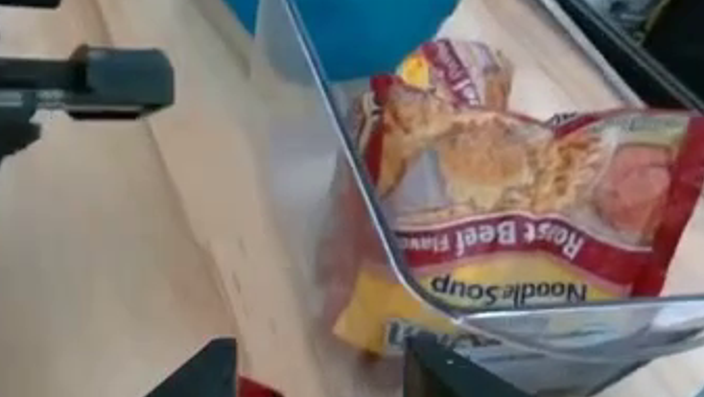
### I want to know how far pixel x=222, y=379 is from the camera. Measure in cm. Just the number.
8

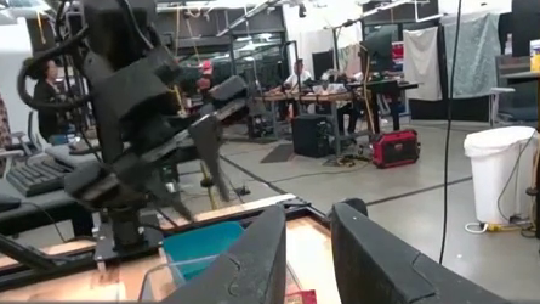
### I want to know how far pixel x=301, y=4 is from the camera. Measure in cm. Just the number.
536

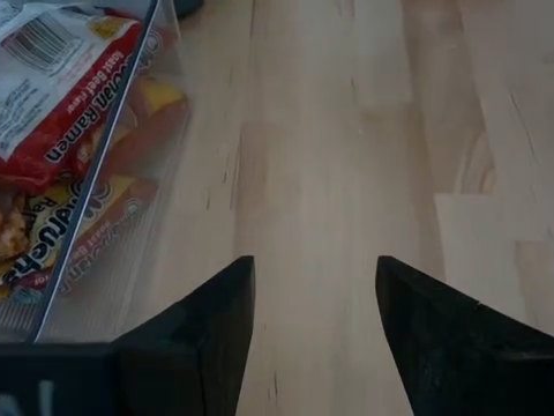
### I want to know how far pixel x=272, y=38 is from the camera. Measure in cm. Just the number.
33

